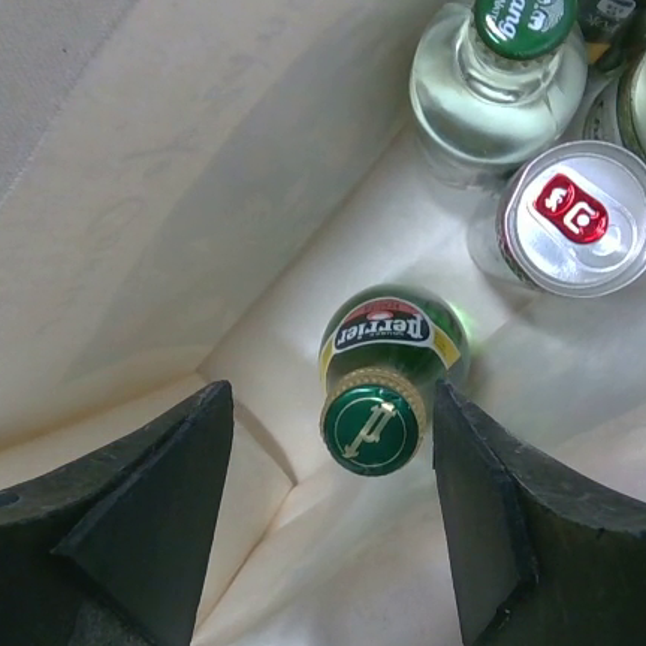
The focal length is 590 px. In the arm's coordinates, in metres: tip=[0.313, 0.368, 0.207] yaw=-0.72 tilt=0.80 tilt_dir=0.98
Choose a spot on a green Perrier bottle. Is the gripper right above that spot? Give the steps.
Green Perrier bottle: pixel (394, 340)
Where the gripper would land: (334, 391)
Offset right in the picture ≈ 0.011 m
Offset up in the picture ≈ 0.008 m
Picture right, in the arm's axes = (cos(yaw), sin(yaw)) = (cos(-0.72), sin(-0.72)) = (0.752, -0.659)
Picture up, in the arm's axes = (-sin(yaw), cos(yaw)) = (0.659, 0.752)
Move = offset right × picture right + offset up × picture up = 0.011 × (0.752, -0.659) + 0.008 × (0.659, 0.752) = (0.014, -0.001) m
Target = tip + move = (0.313, 0.368) + (0.014, -0.001) = (0.327, 0.367) m
Distance to move = √(0.014² + (-0.001)²) = 0.014 m
Lined up (within 0.02 m)? 0.014 < 0.02, so yes
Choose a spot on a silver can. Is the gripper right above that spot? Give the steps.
Silver can: pixel (576, 225)
Where the gripper would land: (334, 391)
Offset right in the picture ≈ 0.072 m
Offset up in the picture ≈ 0.048 m
Picture right, in the arm's axes = (cos(yaw), sin(yaw)) = (cos(-0.72), sin(-0.72)) = (0.752, -0.659)
Picture up, in the arm's axes = (-sin(yaw), cos(yaw)) = (0.659, 0.752)
Move = offset right × picture right + offset up × picture up = 0.072 × (0.752, -0.659) + 0.048 × (0.659, 0.752) = (0.086, -0.011) m
Target = tip + move = (0.313, 0.368) + (0.086, -0.011) = (0.399, 0.357) m
Distance to move = √(0.086² + (-0.011)²) = 0.087 m
Lined up (within 0.02 m)? 0.087 ≥ 0.02, so no
